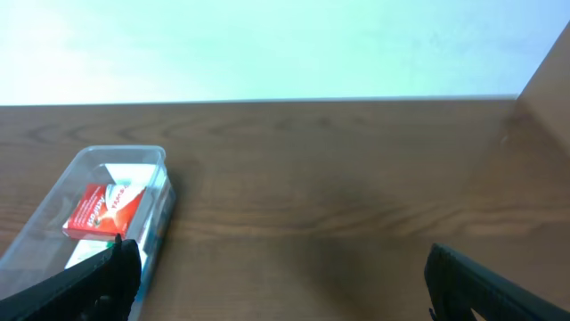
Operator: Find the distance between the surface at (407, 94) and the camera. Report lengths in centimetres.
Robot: It's 66.1 cm away.
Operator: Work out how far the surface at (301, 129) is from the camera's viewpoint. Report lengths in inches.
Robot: Around 23.5 in.
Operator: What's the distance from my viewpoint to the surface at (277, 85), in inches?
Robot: 25.3 in from the camera.
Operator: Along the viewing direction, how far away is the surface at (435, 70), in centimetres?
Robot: Roughly 62.1 cm.
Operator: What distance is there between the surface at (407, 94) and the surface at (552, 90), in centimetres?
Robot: Best guess: 27.8 cm.
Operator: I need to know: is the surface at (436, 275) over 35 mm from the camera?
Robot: yes
